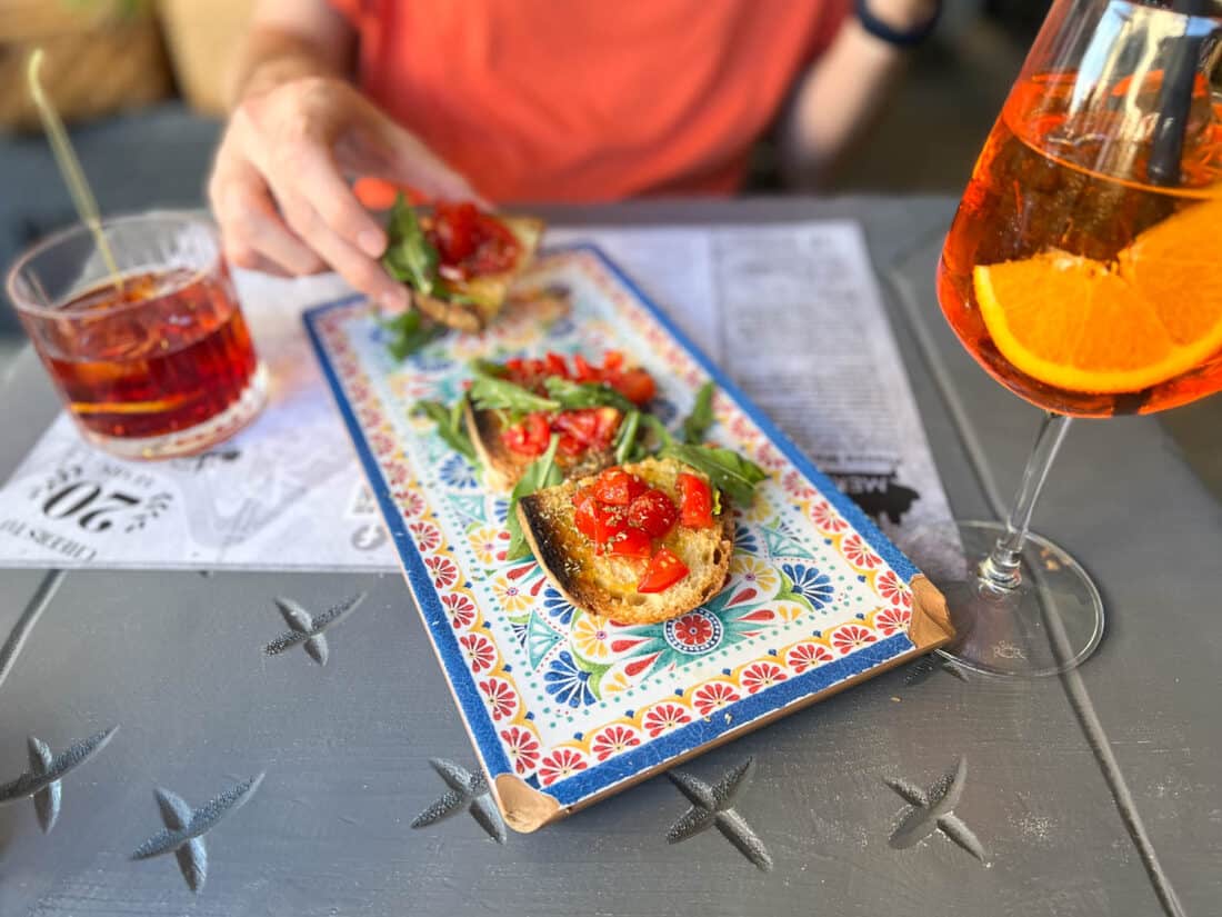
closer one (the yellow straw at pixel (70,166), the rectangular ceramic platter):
the rectangular ceramic platter
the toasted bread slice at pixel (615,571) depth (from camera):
14.3 in
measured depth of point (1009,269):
13.0 in
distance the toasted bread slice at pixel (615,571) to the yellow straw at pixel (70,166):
11.2 in
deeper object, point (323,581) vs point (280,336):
point (280,336)
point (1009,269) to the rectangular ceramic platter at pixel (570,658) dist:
7.1 in
